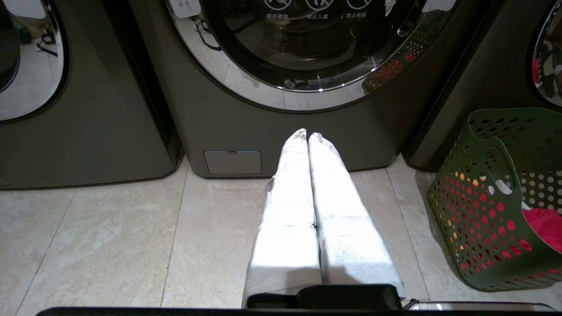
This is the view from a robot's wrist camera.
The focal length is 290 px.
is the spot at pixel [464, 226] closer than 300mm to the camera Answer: Nope
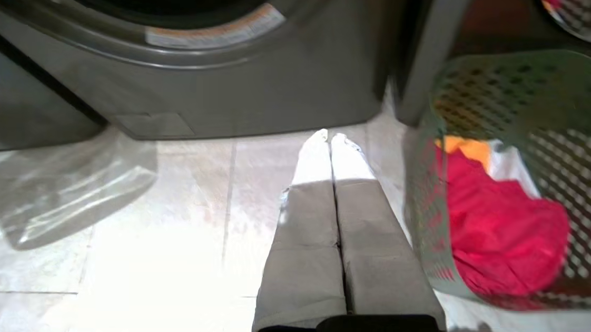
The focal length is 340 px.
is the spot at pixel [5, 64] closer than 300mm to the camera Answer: Nope
